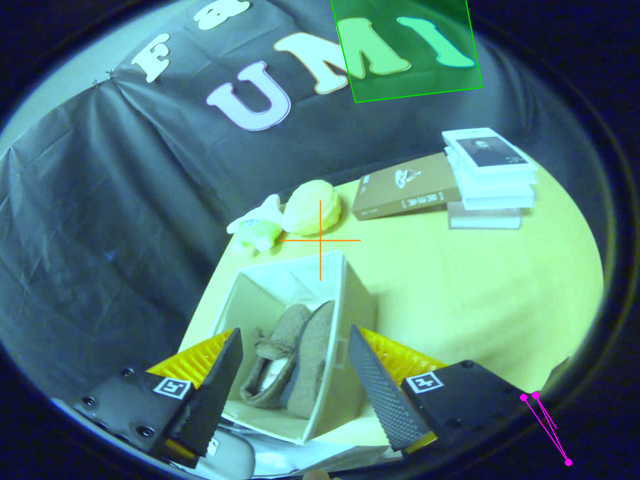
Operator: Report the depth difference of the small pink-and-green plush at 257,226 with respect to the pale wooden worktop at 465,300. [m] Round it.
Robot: 0.33 metres
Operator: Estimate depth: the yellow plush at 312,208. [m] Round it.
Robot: 0.55 metres
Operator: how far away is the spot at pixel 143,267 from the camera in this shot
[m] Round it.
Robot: 0.68 metres
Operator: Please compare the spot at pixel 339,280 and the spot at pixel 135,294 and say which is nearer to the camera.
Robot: the spot at pixel 339,280
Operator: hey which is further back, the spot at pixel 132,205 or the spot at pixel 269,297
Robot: the spot at pixel 132,205
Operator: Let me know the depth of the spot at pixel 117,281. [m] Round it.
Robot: 0.56 metres
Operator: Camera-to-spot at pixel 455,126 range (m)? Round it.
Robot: 0.59 metres
